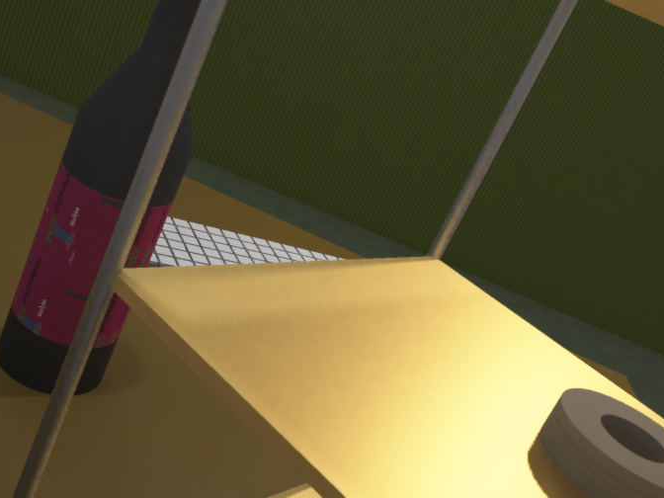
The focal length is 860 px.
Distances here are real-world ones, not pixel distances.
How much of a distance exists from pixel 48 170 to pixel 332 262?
0.554 m

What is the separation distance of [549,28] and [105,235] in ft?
0.972

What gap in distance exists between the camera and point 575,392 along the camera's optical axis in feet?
1.280

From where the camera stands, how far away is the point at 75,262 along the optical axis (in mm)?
543

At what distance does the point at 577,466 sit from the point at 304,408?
121 millimetres

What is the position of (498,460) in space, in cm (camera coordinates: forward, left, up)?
(34.3, -6.6, -8.5)

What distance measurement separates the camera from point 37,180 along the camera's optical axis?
880mm

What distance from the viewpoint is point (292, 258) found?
94.4 cm

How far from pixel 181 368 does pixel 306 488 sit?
15.0 centimetres

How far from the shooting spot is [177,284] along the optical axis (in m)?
0.360

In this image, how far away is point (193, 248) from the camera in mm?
853

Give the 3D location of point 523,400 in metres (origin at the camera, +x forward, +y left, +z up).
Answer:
(0.407, -0.090, -0.072)

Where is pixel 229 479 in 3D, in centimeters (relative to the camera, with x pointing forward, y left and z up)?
(58.1, 6.9, -15.6)

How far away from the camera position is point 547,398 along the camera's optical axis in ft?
1.383

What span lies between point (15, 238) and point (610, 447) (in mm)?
566

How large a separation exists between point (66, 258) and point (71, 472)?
0.132m

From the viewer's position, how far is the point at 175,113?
32.0 cm

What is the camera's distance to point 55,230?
0.543m
